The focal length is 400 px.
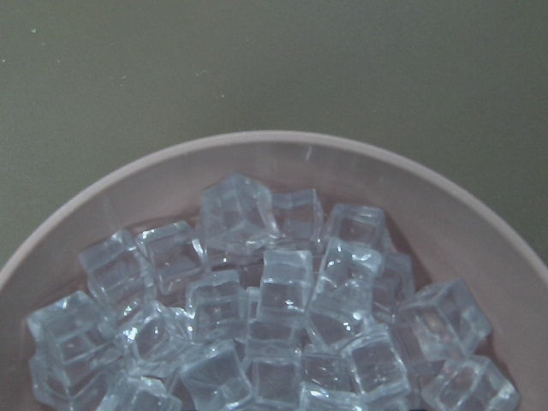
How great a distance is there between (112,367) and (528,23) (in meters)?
0.276

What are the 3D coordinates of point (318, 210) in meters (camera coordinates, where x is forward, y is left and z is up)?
(0.161, -0.018, -0.001)

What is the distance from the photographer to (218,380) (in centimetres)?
15.1

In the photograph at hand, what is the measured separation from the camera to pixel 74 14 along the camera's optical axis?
238 millimetres

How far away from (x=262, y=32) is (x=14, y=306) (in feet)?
0.612

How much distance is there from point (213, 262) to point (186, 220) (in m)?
0.020

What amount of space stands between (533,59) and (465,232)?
0.153 metres

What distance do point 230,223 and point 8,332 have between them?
0.082 meters

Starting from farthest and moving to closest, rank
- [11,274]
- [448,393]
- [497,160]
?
[497,160] → [448,393] → [11,274]

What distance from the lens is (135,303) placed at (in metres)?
0.150

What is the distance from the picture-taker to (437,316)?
0.509 feet

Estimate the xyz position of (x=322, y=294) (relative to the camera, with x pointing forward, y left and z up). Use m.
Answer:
(0.155, -0.019, -0.034)

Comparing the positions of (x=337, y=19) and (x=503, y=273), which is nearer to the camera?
(x=503, y=273)

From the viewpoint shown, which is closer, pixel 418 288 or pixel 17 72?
pixel 418 288

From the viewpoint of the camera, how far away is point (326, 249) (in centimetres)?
15.7

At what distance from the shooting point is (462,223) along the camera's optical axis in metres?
0.132

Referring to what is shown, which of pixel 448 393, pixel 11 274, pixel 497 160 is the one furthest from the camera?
pixel 497 160

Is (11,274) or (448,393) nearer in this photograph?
(11,274)

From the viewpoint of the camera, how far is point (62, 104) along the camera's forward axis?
0.232 meters

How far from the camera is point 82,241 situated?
0.445ft

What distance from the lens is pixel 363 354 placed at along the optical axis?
6.12 inches

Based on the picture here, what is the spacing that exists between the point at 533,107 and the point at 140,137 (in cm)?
22.2

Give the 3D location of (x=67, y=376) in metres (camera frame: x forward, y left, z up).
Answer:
(0.139, 0.072, -0.059)
